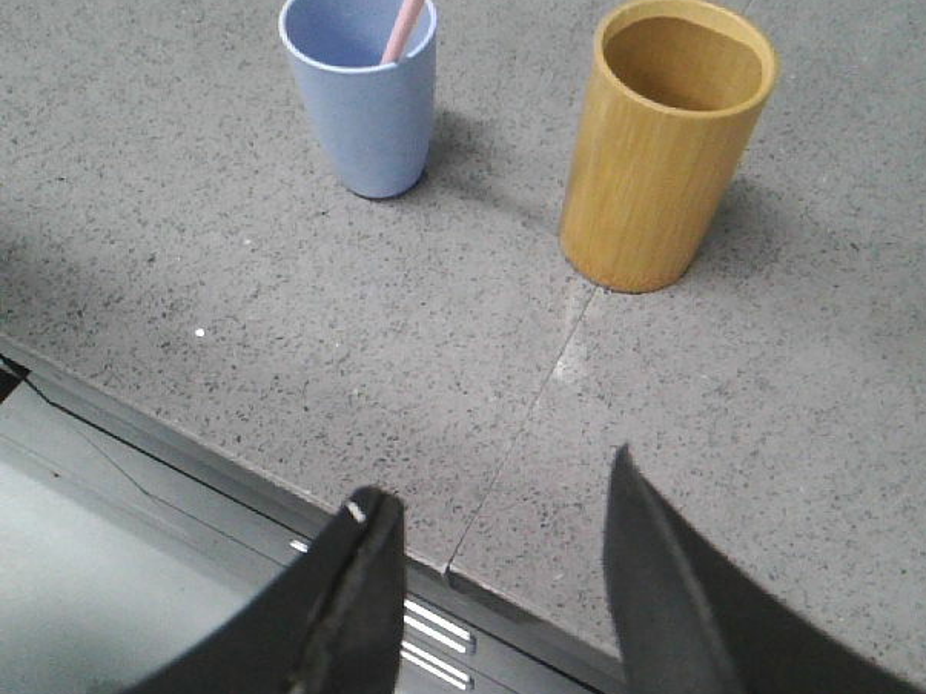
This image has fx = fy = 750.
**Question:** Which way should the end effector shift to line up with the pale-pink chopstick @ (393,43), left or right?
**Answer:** I'm going with left.

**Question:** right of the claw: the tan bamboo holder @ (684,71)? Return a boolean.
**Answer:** true

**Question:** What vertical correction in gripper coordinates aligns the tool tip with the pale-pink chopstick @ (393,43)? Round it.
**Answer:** Move 7 centimeters up.

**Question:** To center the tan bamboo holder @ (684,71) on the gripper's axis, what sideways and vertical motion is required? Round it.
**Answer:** Move the gripper 9 centimeters right and 6 centimeters up.

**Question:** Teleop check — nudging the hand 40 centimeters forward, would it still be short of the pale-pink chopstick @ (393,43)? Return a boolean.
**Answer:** false

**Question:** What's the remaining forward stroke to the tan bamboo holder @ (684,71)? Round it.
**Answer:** Approximately 30 centimeters.

